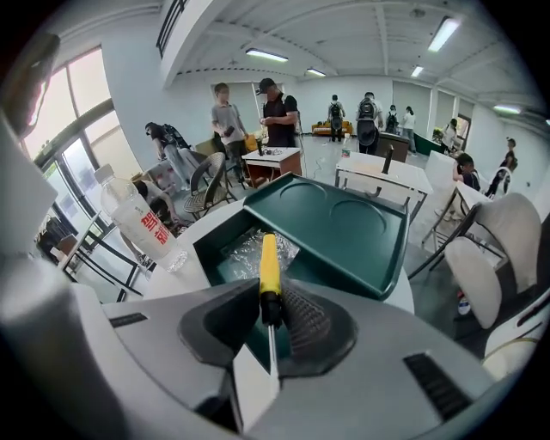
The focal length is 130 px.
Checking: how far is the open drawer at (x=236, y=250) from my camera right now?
The camera is 23.2 cm from the open drawer at (x=236, y=250).

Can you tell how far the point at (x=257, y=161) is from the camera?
148.3 cm.

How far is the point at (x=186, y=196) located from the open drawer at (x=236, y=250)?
~268.4 cm

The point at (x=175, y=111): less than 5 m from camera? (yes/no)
Yes.

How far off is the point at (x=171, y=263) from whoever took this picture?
Estimated at 21.0 cm.

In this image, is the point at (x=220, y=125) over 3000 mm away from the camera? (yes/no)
No.

